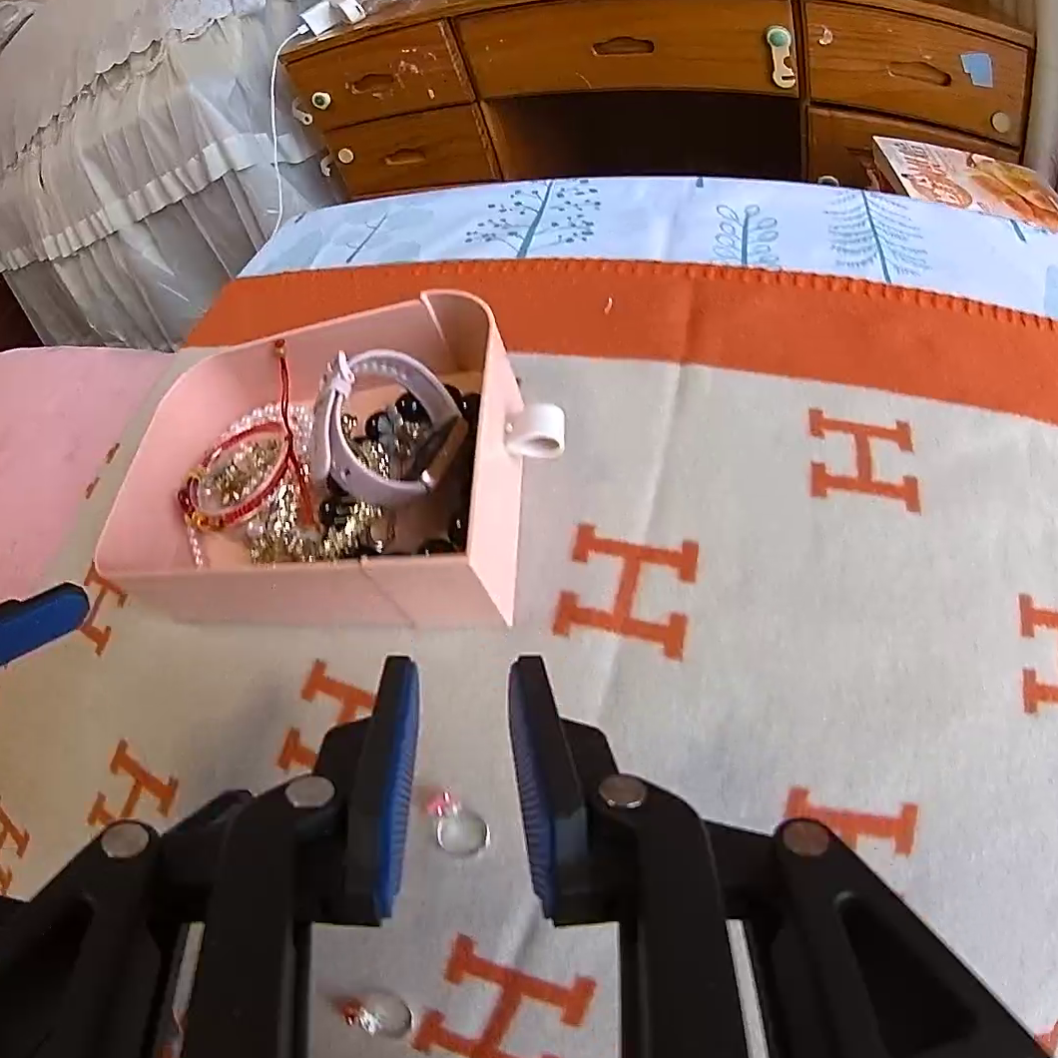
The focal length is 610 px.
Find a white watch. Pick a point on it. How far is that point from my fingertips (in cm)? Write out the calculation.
Where the fingertips would meet: pixel (466, 683), depth ≈ 12.9 cm
White watch: pixel (334, 460), depth ≈ 21.3 cm
Forward = object depth − fingertip depth = 21.3 − 12.9 = 8.4 cm
Right of the fingertips ≈ -4.6 cm
Down from the fingertips ≈ -5.6 cm
Distance = √(forward² + right² + down²) = √(8.4² + (-4.6)² + (-5.6)²) = 11.1 cm
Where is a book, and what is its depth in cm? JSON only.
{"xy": [927, 172], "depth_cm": 42.3}
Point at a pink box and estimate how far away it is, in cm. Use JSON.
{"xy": [456, 591], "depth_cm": 19.0}
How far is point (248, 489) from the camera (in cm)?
27.5
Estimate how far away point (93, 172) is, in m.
1.088
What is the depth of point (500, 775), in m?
0.182
